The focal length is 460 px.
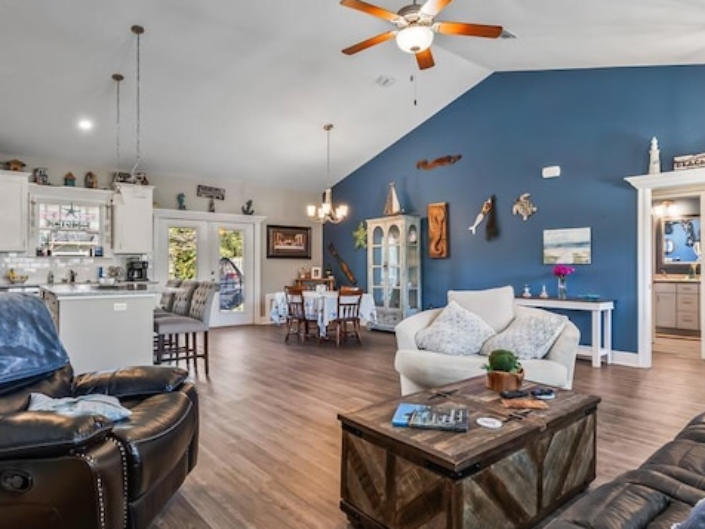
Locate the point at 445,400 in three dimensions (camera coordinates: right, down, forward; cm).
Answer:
(45, 67, 234)

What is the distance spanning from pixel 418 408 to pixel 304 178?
7.25 m

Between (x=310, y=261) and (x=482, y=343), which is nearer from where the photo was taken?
(x=482, y=343)

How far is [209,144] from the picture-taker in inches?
273

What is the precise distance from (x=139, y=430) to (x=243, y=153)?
246 inches

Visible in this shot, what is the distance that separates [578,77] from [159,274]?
674 centimetres

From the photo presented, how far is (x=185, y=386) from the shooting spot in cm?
240

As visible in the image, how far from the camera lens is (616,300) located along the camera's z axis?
5.72 metres

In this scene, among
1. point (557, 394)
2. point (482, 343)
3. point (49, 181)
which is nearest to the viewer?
point (557, 394)

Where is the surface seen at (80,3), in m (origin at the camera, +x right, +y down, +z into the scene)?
(-2.40, -2.30, 3.87)

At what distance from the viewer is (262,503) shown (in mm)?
2237

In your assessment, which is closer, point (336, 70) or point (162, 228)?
point (336, 70)

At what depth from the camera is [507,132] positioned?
21.8 feet

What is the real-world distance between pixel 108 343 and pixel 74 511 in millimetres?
2438

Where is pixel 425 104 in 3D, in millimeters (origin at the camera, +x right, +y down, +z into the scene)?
(1098, -2449, 7162)

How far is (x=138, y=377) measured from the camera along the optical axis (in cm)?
235

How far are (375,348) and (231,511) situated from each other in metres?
4.27

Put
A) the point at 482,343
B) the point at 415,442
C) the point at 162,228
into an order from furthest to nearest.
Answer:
1. the point at 162,228
2. the point at 482,343
3. the point at 415,442

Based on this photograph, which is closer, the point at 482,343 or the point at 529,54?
the point at 482,343

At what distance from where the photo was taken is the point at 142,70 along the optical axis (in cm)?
497

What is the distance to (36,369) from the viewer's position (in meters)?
2.13

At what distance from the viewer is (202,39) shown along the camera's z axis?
15.3ft

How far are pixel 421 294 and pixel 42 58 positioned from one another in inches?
236
